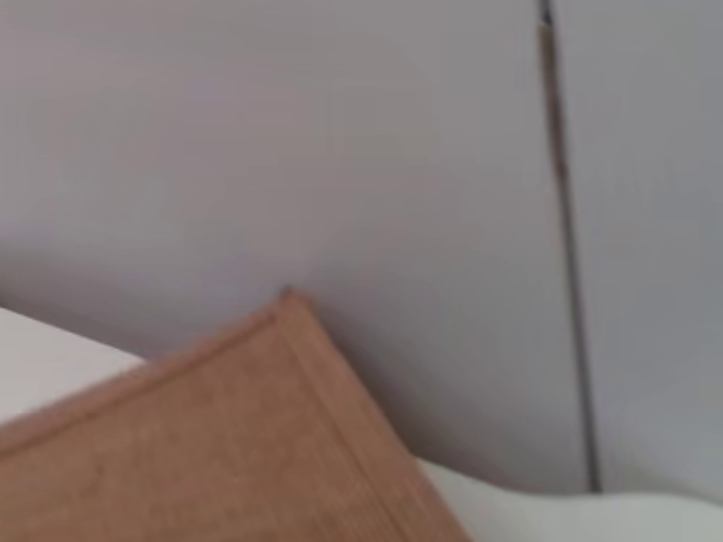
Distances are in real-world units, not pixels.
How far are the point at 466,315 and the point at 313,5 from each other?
0.122 metres

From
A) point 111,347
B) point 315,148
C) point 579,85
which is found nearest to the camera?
point 579,85

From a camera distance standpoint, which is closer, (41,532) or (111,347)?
(41,532)

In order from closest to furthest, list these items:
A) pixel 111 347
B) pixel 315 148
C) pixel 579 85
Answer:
1. pixel 579 85
2. pixel 315 148
3. pixel 111 347

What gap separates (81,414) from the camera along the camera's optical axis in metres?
0.469

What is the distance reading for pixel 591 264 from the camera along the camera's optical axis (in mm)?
393

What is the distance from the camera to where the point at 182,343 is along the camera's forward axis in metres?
0.555

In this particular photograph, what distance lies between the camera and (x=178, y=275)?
52.9cm

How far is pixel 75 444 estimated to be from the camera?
457 millimetres

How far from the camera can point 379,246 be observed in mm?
443

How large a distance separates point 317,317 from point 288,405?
4.5cm

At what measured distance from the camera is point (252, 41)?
42.7 cm

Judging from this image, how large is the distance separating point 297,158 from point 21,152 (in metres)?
0.173

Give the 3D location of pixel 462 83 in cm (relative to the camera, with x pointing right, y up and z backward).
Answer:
(3.2, 5.9, -38.2)

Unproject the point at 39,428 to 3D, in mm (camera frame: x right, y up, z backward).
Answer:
(-122, -60, -467)

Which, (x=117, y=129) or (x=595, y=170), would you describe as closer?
(x=595, y=170)

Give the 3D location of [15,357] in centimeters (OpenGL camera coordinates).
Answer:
(-15.8, -3.9, -55.6)

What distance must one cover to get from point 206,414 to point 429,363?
0.085 metres

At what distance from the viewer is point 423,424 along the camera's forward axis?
480 mm

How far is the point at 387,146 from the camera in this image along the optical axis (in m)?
0.415

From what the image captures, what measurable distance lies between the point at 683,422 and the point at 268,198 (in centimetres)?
17.1

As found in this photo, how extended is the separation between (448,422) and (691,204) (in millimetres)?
148
